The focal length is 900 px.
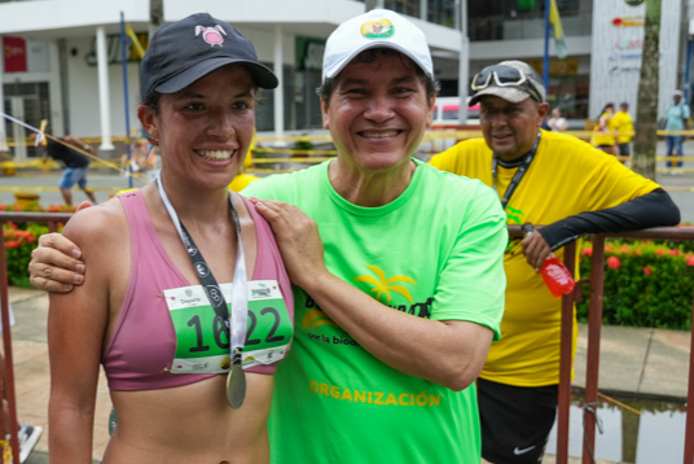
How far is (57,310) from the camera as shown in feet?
5.49

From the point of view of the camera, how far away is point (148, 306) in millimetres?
1698

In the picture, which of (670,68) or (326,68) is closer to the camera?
(326,68)

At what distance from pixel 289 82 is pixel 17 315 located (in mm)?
20865

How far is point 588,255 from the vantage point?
827 centimetres

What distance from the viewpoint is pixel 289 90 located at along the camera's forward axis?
95.8ft

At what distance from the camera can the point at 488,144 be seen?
3376mm

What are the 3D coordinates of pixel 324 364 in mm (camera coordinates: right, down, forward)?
(-48, 280, 1903)

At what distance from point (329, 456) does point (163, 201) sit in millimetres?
639

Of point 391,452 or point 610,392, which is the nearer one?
point 391,452

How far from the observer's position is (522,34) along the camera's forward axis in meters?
46.5

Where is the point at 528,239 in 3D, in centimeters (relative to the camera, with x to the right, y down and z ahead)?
(55, 3, 287)

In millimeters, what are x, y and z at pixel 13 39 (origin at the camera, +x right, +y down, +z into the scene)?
(-10591, -6139, 28280)

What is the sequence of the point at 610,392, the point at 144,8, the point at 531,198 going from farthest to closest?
the point at 144,8 > the point at 610,392 > the point at 531,198

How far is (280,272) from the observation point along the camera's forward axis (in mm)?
1890

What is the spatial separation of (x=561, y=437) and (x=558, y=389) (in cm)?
19

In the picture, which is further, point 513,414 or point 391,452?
point 513,414

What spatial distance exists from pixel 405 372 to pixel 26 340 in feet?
22.1

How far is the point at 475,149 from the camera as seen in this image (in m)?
3.44

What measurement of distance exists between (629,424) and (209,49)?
4.89 metres

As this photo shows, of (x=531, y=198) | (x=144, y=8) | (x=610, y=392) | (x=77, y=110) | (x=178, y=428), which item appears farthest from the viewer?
(x=77, y=110)

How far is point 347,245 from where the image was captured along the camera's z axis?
6.45 feet

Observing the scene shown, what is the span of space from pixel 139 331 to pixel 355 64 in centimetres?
71
